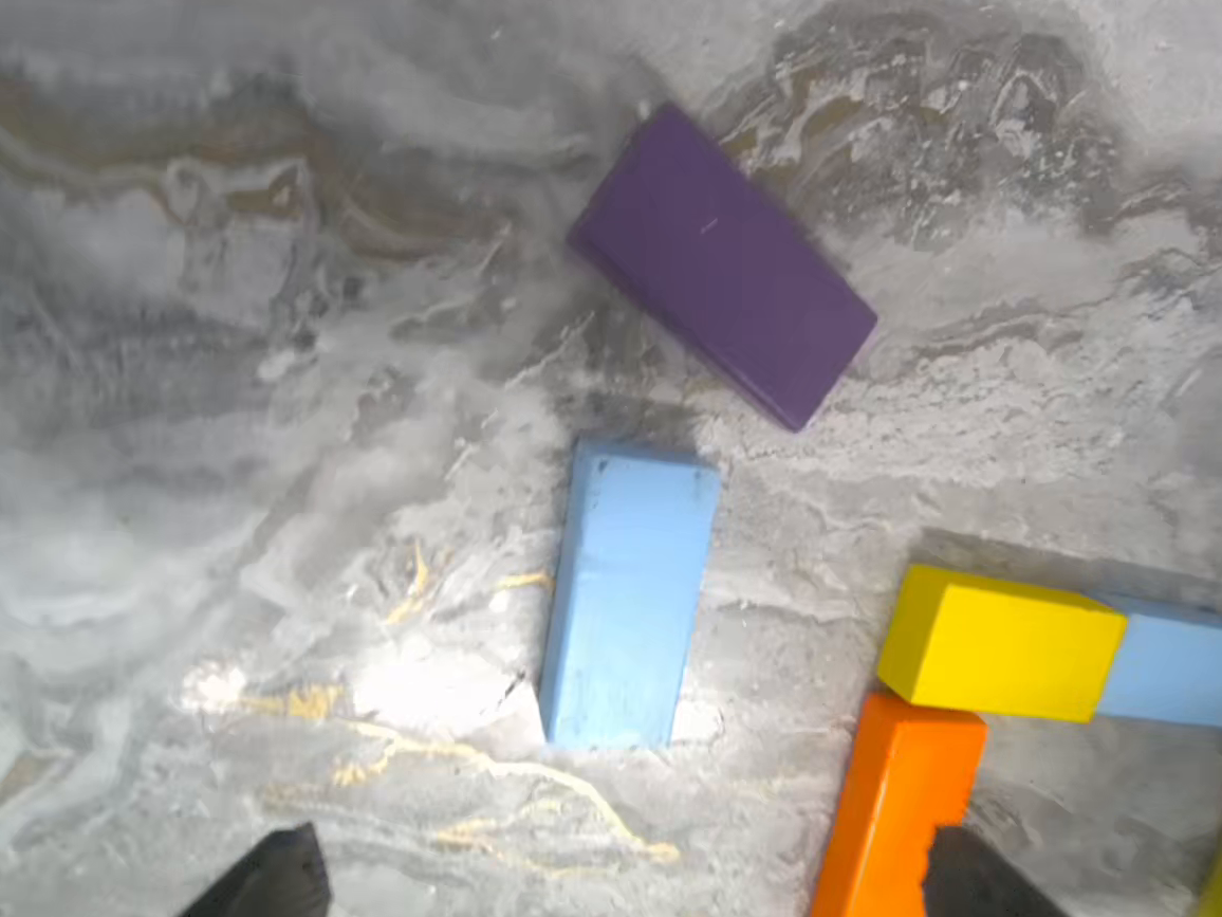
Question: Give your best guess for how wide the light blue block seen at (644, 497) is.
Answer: 1.2 inches.

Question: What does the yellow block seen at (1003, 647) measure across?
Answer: 1.3 inches.

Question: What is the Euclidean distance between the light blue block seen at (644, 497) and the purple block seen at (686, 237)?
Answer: 1.9 inches.

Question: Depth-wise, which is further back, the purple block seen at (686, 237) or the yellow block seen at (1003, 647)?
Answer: The yellow block.

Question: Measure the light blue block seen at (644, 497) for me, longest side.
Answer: 2.4 inches.

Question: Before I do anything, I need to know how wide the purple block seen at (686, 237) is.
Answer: 1.2 inches.

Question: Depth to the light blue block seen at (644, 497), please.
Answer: 5.6 inches.

